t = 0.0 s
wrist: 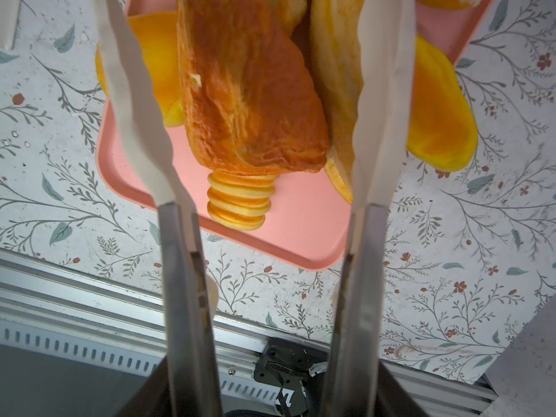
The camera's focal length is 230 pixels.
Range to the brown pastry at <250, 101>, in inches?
5 in
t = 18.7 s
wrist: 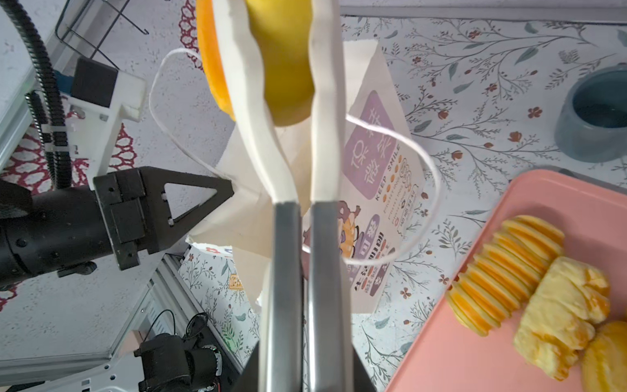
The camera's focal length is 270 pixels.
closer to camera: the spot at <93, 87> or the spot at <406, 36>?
the spot at <93, 87>
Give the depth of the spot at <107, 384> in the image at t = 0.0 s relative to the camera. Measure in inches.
12 in
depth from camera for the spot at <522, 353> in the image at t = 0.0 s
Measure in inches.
15 in
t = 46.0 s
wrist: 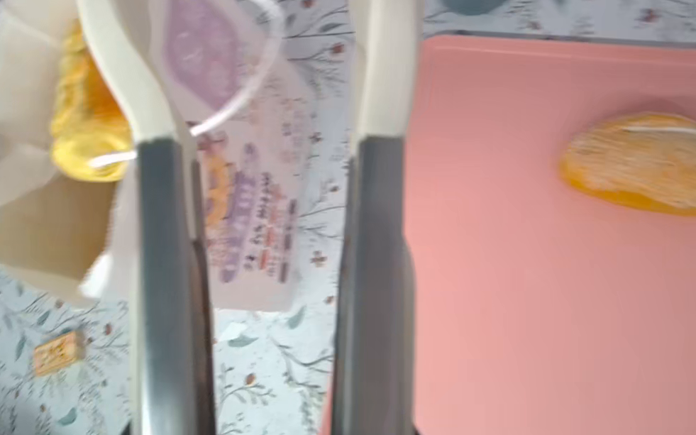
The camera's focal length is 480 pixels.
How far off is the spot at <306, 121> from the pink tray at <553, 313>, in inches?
10 in
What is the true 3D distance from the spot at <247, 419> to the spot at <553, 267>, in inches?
11 in
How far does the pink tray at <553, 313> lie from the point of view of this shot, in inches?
16 in
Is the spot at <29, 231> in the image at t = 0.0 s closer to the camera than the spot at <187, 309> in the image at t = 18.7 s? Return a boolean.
true
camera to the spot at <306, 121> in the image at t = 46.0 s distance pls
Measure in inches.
18 in
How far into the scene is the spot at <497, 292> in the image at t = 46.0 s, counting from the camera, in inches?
16 in
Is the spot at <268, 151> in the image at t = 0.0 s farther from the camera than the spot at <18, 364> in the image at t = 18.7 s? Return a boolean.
false
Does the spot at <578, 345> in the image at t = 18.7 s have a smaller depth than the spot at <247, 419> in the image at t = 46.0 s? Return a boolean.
true
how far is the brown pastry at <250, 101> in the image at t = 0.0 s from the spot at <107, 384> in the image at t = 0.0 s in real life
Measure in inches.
16 in
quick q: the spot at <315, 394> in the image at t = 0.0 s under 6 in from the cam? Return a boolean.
false
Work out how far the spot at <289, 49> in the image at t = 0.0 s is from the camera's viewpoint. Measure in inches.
6 in
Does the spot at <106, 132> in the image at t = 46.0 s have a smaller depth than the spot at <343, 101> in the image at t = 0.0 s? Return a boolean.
false
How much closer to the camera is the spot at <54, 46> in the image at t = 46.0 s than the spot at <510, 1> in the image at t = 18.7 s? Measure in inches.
7 in
